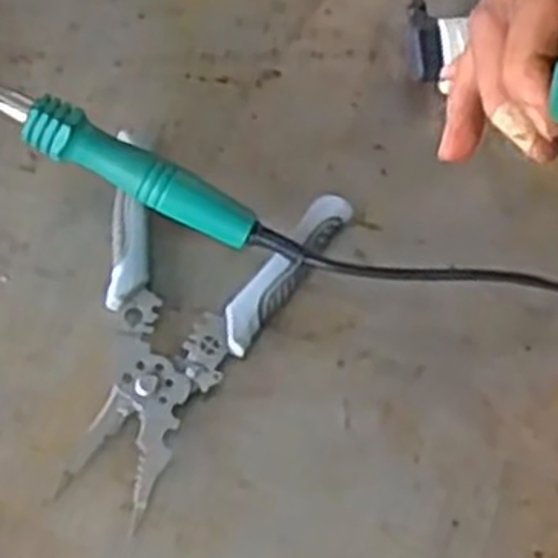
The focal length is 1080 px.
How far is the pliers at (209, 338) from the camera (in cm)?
53.8
